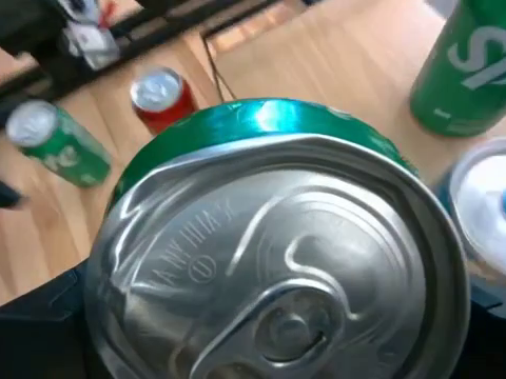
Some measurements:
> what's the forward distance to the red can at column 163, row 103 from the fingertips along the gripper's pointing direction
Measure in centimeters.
Still 25.8 cm.
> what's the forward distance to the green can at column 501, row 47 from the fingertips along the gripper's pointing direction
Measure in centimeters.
Still 9.6 cm.
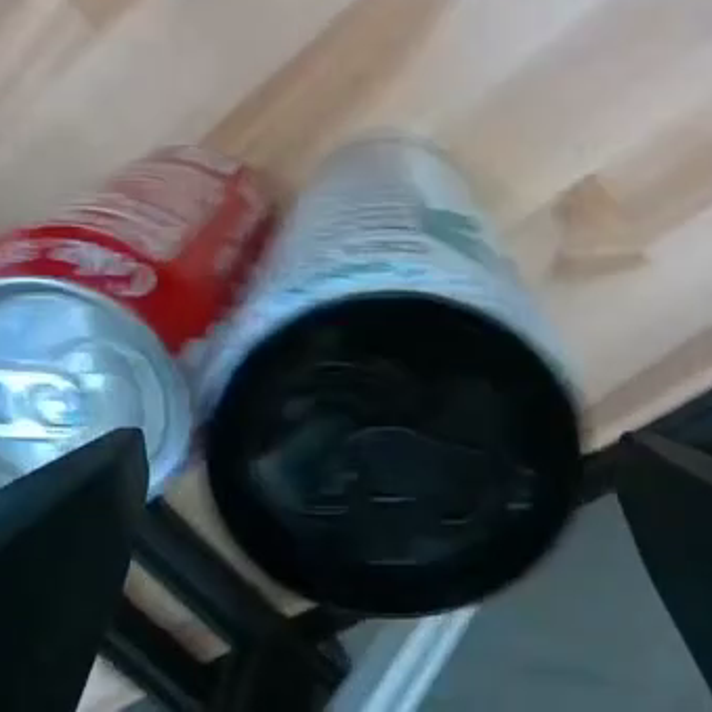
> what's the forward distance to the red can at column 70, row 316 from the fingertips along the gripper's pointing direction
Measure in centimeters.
Still 2.7 cm.
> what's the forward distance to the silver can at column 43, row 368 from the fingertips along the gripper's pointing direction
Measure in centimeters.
Still 2.7 cm.
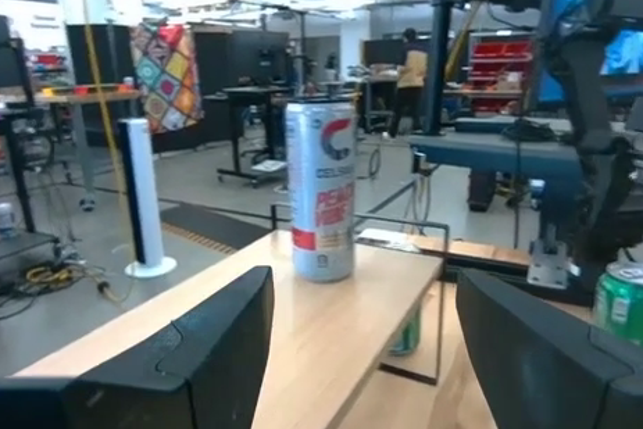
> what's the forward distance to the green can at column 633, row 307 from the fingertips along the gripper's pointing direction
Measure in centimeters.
Still 27.7 cm.
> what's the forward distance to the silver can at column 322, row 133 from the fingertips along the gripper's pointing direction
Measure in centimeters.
Still 25.8 cm.
